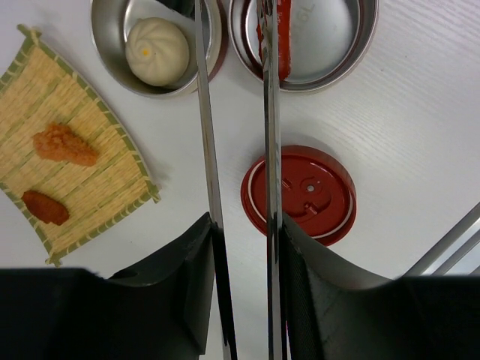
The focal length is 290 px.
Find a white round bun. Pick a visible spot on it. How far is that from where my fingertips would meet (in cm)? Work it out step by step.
Where the fingertips would meet: at (245, 218), depth ~ 14.9 cm
White round bun: at (157, 45), depth ~ 25.4 cm
Ahead = object depth - fingertip depth = 25.4 - 14.9 = 10.5 cm
Right of the fingertips ~ -7.6 cm
Down from the fingertips ~ -13.7 cm
Distance = sqrt(ahead**2 + right**2 + down**2) = sqrt(10.5**2 + (-7.6)**2 + (-13.7)**2) = 18.9 cm
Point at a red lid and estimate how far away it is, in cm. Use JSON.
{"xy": [319, 196], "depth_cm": 29.6}
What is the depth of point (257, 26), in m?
0.27
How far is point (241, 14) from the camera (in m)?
0.26
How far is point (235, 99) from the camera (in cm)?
30.1
